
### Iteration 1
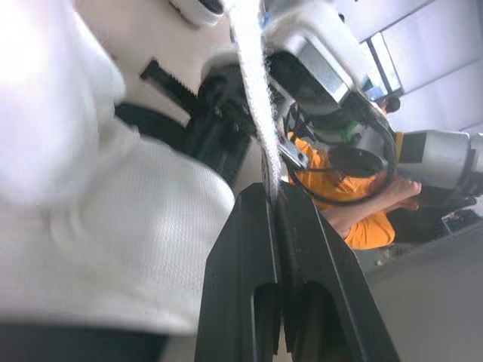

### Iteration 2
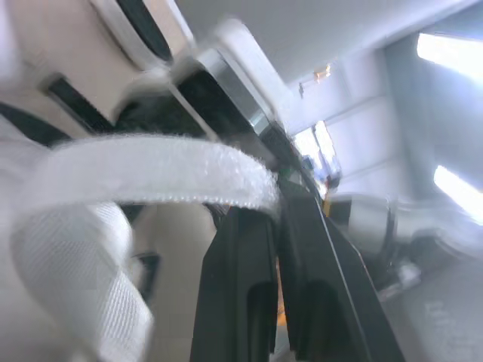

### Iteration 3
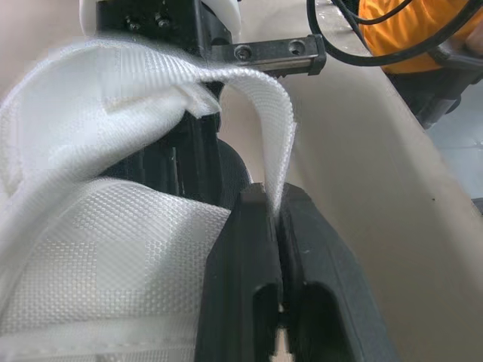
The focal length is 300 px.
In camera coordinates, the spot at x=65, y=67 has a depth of 2.9 inches.
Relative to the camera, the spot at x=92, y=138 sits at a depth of 3.1 inches.
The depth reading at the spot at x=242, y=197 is 3.2 inches.
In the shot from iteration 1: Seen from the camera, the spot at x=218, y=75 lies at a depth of 7.0 inches.
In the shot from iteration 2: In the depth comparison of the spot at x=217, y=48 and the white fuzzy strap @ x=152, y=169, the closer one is the white fuzzy strap @ x=152, y=169.
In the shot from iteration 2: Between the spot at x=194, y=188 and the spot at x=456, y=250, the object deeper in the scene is the spot at x=456, y=250.
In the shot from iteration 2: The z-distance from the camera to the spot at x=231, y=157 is 2.6 inches.
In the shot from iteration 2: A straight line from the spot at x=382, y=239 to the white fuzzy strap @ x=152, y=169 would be 12.2 inches long.
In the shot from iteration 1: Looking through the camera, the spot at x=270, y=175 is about 3.3 inches away.
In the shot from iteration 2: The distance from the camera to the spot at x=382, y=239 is 12.4 inches.
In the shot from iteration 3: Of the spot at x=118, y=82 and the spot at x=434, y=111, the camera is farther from the spot at x=434, y=111.
